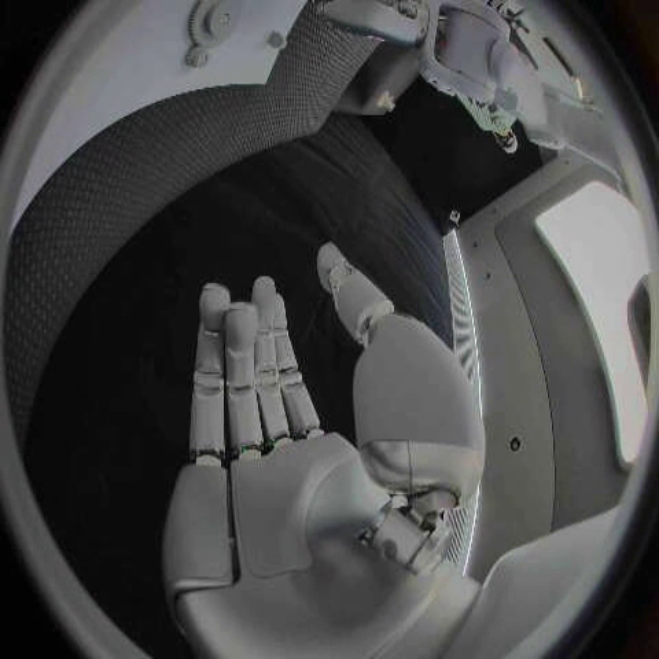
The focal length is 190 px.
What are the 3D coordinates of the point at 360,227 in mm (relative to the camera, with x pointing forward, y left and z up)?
(1156, -239, 543)

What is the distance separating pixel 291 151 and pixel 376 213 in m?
0.752

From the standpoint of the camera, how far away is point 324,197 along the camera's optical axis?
3.316ft

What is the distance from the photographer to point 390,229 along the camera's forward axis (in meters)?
1.405

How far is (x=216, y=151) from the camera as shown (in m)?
0.230

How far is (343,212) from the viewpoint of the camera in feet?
3.564

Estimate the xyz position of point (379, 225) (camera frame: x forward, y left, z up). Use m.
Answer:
(1.315, -0.426, 0.637)

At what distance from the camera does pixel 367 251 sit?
1.141m

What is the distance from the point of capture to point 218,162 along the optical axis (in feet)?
0.844

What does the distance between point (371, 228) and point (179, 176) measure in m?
1.241

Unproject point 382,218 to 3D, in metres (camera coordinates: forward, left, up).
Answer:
(1.362, -0.468, 0.712)

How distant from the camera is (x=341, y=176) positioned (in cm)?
116.4

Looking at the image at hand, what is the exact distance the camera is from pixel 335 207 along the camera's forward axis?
1048 millimetres

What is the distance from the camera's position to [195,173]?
22.1 cm
